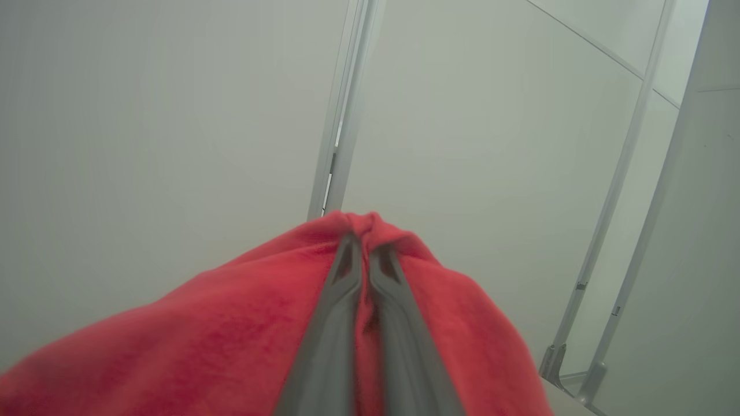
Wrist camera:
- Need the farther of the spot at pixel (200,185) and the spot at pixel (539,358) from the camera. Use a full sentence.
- In this photo, of the spot at pixel (200,185) and the spot at pixel (539,358), the more distant one is the spot at pixel (539,358).
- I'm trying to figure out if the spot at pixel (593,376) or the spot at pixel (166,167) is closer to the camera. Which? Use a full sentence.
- Measured from the camera, the closer of the spot at pixel (593,376) and the spot at pixel (166,167) is the spot at pixel (166,167).
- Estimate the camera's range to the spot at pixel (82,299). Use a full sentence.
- The spot at pixel (82,299) appears at a camera distance of 49.5 cm.
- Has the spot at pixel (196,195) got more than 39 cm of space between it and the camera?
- Yes.
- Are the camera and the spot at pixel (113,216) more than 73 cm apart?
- No.
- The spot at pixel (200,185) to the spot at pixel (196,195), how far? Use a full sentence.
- The straight-line distance between the spot at pixel (200,185) and the spot at pixel (196,195) is 2.0 cm.
